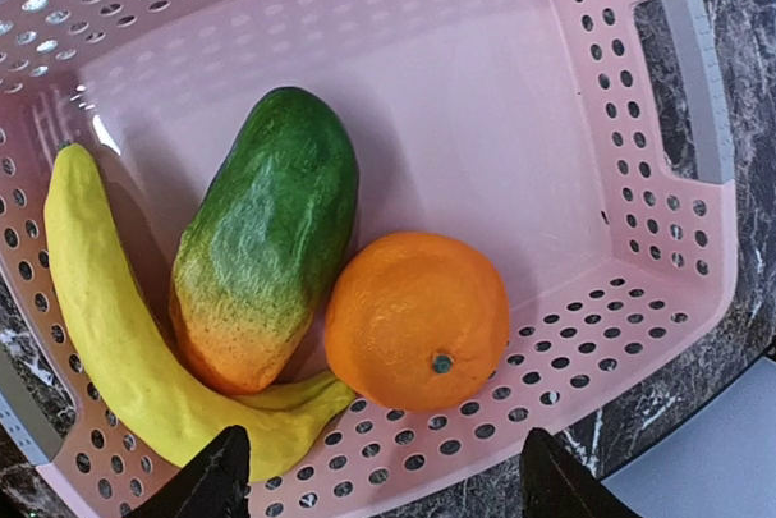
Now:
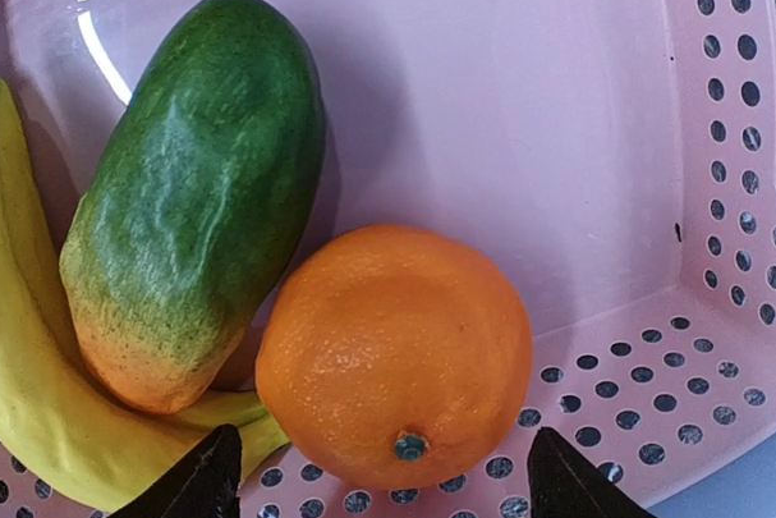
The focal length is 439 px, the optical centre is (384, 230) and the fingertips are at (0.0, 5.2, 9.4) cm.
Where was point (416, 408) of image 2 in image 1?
[442, 334]
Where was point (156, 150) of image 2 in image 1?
[261, 190]
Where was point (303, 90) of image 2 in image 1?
[348, 149]
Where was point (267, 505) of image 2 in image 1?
[335, 457]
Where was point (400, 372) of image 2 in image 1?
[430, 311]
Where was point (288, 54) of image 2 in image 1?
[336, 127]
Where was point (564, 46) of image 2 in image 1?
[501, 97]
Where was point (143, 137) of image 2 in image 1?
[252, 183]
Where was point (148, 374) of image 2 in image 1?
[252, 350]
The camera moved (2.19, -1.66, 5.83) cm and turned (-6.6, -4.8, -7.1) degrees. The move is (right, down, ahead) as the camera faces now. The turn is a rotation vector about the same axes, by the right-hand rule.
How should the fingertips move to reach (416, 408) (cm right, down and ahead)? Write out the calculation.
Same point in image 1: (442, 334)
Lens distortion: small
Without the rotation = (442, 334) rotated by (6.6, 4.8, 7.1) degrees = (468, 291)
Parallax in y = 291 − 408 = -117 px
Pixels from centre = 291 − 230 = 61 px
Depth = (focal length × move down − pixels from centre × move ahead) ÷ parallax = (439 × (-1.66) − 61 × 5.83) ÷ (-117) = (-728.74 − 355.63) ÷ (-117) = -1084.37 ÷ (-117) = 9.3 cm
Right of the camera ≈ 0.7 cm
Down from the camera ≈ 4.0 cm
From the fingertips = (right, down, depth) − fingertips = (0.7, 4.0, 9.3) − (0.0, 5.2, 9.4) = (0.7, -1.2, -0.1) cm
Is that point where the fingertips would close? maybe
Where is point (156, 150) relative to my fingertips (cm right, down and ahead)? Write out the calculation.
Same point in image 1: (261, 190)
Lens distortion: too large to triangulate
Estimated depth ≈ 8.1 cm
Right of the camera ≈ -4.7 cm
Down from the camera ≈ -1.7 cm
From the fingertips = (right, down, depth) − fingertips = (-4.7, -1.7, 8.1) − (0.0, 5.2, 9.4) = (-4.7, -6.9, -1.3) cm
Is that point where the fingertips would close? no
